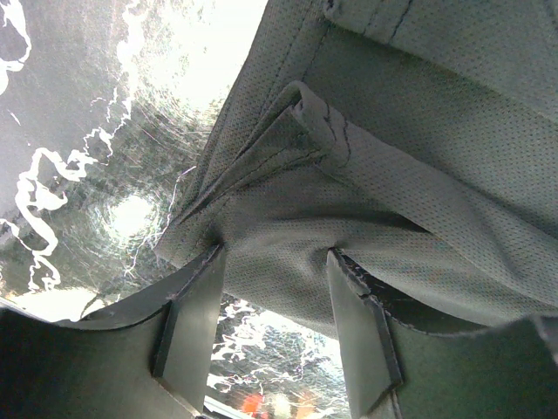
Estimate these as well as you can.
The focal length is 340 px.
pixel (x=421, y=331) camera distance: 6 cm.
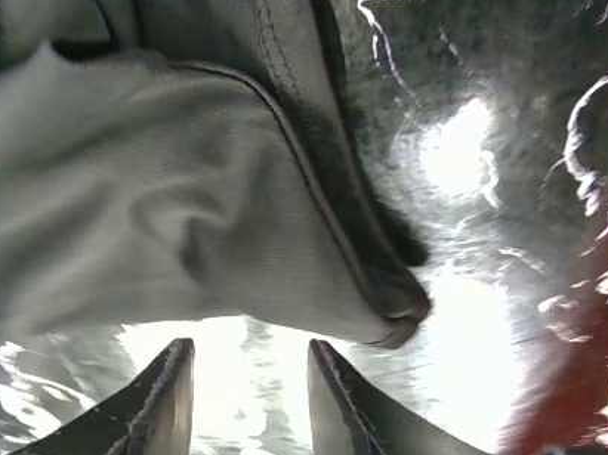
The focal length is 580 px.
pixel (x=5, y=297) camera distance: 23 cm.
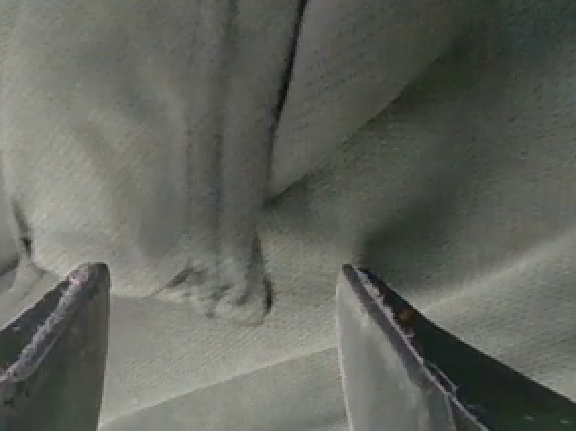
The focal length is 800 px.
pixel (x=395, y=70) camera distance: 13 cm.
